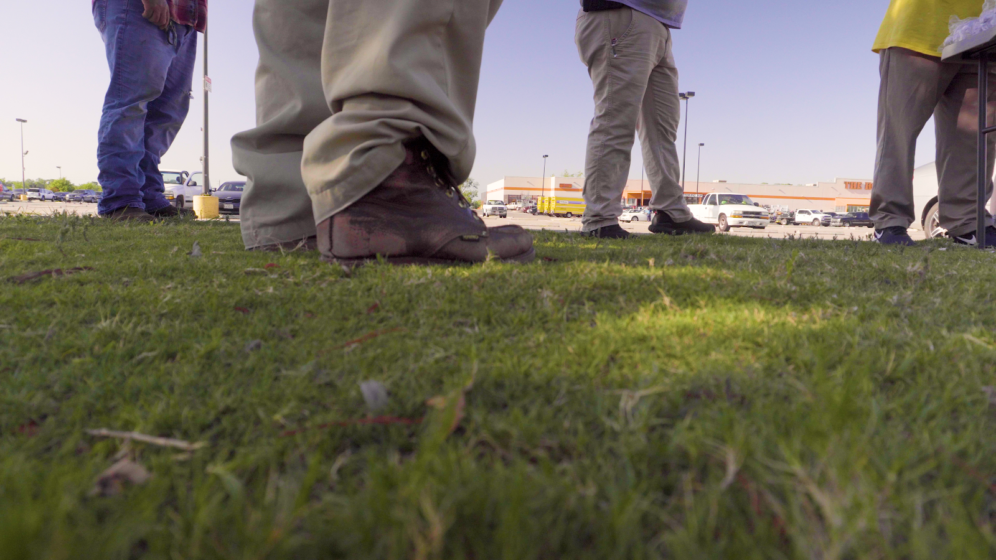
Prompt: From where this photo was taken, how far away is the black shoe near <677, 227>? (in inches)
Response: 109.4 inches

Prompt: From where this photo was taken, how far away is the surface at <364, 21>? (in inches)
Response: 70.0 inches

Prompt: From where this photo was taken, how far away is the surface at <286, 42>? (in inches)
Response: 76.9 inches

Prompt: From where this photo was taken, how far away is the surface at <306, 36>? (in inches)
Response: 77.1 inches

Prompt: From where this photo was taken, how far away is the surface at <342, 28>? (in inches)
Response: 70.3 inches

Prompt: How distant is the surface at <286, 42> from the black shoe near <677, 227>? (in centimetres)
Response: 170.6 centimetres

